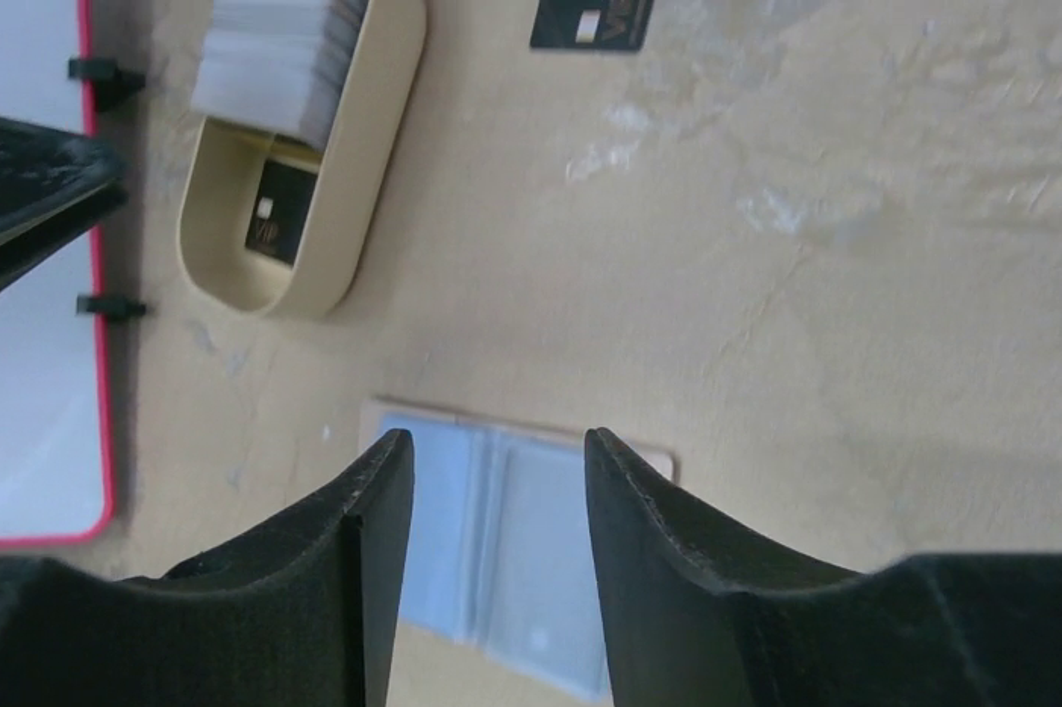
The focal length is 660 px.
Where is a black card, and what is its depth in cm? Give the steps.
Pixel: (281, 208)
Endpoints: (268, 254), (291, 166)
Size in the image = √((291 - 268)² + (254 - 166)²) = 91 px
Actual size ≈ 5.0 cm
Distance = focal length · actual size / size in the image = 660 · 5.0 / 91 = 36.3 cm
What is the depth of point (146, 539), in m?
0.442
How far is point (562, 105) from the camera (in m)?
0.279
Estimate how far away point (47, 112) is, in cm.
41.9
